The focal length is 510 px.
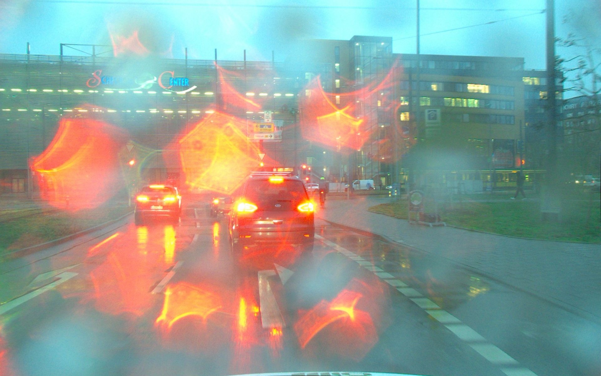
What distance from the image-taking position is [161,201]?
2225 centimetres

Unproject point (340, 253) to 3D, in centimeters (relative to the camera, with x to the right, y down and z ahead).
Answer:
(73, 137, 1065)

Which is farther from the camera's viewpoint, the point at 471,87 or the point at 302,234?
the point at 471,87

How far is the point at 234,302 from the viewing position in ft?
33.4

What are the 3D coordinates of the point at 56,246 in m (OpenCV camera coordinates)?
(-6.37, 1.50, 12.91)

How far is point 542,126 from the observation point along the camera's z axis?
1398 cm

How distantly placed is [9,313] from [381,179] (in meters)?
12.8

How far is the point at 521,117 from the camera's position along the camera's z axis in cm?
1626

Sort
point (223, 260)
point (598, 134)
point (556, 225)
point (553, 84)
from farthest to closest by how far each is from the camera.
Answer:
point (553, 84)
point (556, 225)
point (598, 134)
point (223, 260)

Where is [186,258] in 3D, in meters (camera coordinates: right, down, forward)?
(-2.53, 1.48, 10.74)

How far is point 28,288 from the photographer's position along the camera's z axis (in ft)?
24.2

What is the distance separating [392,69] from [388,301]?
7.43 meters

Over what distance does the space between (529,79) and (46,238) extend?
49.6 ft

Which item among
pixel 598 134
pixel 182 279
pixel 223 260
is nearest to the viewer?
pixel 182 279

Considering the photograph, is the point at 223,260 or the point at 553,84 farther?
the point at 553,84

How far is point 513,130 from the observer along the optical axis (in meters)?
16.4

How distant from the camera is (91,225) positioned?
18.3 metres

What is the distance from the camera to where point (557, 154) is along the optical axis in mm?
16990

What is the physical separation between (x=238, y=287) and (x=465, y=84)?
1054 cm

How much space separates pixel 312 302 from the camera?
10.5m

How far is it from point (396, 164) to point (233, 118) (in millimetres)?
24585

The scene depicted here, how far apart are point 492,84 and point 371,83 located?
3848mm

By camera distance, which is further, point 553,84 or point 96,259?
point 553,84
